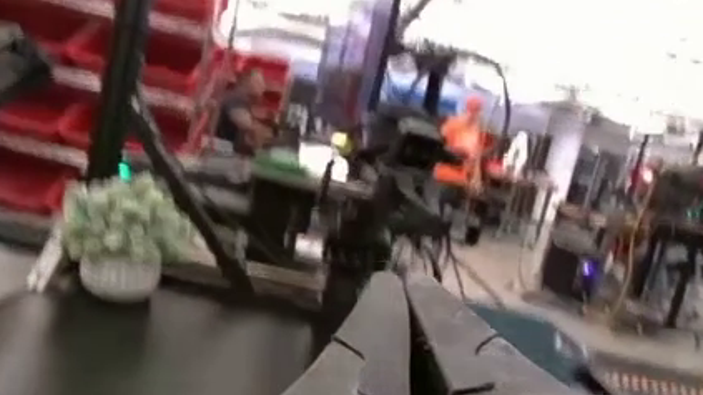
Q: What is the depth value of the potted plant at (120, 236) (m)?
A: approx. 0.62 m
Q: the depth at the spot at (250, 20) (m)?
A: approx. 4.57 m
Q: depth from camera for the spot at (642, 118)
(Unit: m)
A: approx. 5.02 m
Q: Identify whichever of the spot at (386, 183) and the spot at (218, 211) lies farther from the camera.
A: the spot at (218, 211)
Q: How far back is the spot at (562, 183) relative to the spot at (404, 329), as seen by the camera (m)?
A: approx. 5.28 m
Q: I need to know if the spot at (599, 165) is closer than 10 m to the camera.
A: yes
